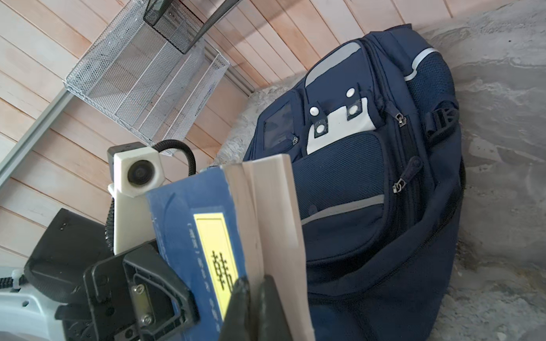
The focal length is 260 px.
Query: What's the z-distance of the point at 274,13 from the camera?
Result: 61.3 centimeters
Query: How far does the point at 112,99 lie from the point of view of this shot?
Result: 63.9 centimeters
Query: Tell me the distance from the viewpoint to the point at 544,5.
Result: 32.5 centimeters
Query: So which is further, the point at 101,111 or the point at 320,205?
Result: the point at 101,111
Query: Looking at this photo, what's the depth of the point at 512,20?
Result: 34.3 centimeters
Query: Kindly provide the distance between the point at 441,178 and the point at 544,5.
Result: 25.5 centimeters
